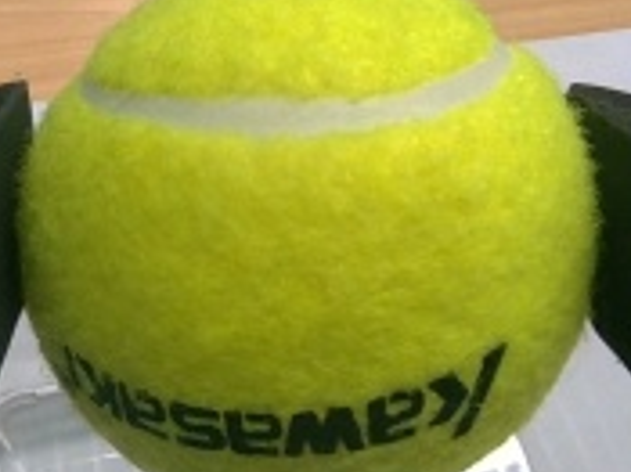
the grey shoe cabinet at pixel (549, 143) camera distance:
Not in the image
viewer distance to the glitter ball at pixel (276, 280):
Not in frame
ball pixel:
(301, 236)
